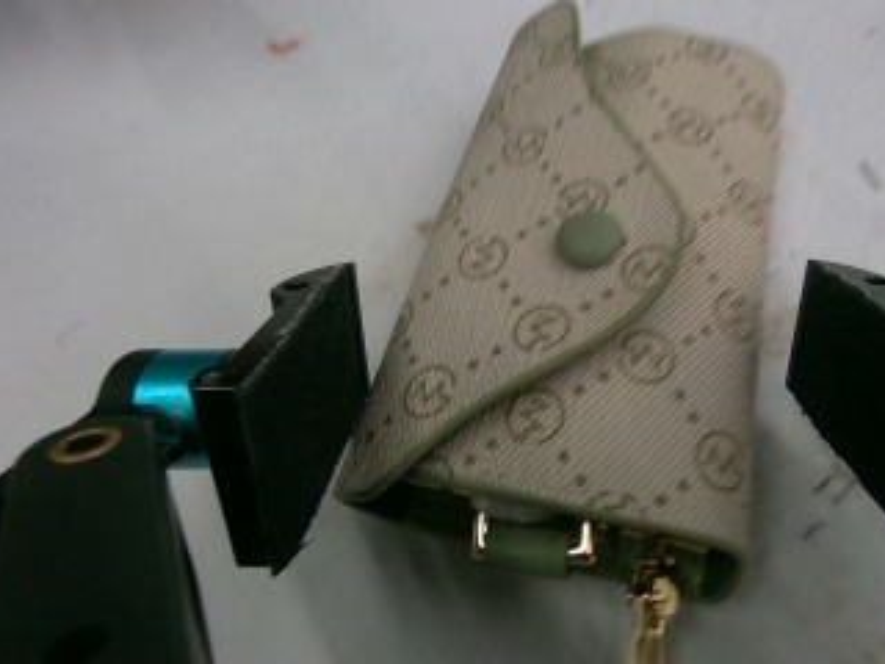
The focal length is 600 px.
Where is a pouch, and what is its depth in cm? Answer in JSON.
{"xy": [609, 333], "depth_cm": 8.6}
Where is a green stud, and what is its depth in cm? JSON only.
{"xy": [587, 239], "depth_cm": 9.1}
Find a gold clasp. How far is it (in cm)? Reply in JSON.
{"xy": [582, 546], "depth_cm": 8.5}
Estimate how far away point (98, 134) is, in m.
0.175
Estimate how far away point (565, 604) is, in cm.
9.7
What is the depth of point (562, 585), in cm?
9.9
